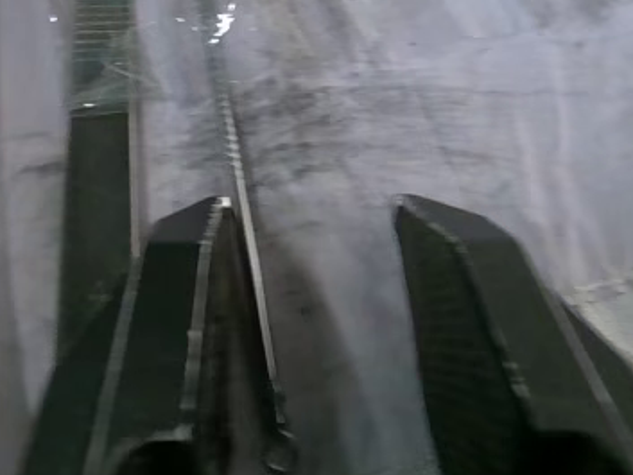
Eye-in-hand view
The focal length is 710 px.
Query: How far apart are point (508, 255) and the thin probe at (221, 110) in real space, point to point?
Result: about 5.5 centimeters
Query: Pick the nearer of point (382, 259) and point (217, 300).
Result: point (217, 300)
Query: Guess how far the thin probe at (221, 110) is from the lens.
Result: about 11.4 centimeters
